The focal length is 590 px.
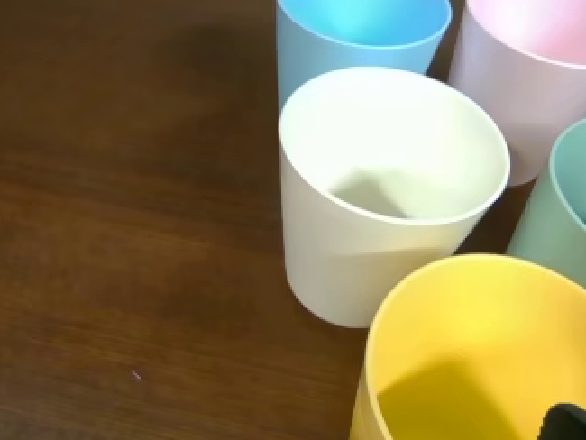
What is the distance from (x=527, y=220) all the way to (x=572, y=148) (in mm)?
32

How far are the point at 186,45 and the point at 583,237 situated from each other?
0.884 feet

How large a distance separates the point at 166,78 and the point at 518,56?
19.7 centimetres

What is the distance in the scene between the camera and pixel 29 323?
234 mm

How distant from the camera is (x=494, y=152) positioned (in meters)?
0.202

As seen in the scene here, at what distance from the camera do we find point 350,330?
246 mm

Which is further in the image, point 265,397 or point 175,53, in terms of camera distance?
point 175,53

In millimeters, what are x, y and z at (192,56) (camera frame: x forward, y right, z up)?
(362, -63, 101)

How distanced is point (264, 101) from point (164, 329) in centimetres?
15.6

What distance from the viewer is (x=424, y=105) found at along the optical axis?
0.735ft

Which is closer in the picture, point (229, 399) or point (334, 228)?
point (334, 228)

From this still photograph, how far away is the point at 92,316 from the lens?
0.238 meters

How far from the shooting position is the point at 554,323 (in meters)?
0.172

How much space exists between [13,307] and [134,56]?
0.183 meters

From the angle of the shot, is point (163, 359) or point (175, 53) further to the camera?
point (175, 53)

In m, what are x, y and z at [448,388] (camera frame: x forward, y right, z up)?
(0.209, 0.055, -0.060)

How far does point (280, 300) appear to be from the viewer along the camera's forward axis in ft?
0.829

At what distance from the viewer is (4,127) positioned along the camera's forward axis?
306mm

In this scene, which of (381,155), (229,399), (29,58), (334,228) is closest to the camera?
(334,228)

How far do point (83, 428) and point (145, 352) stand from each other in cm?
3.6

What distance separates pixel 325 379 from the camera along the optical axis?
23.1 centimetres

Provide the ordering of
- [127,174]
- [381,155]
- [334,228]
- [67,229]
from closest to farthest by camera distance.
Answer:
1. [334,228]
2. [381,155]
3. [67,229]
4. [127,174]

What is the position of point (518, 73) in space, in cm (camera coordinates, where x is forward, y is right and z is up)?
(24.6, 9.2, 6.0)
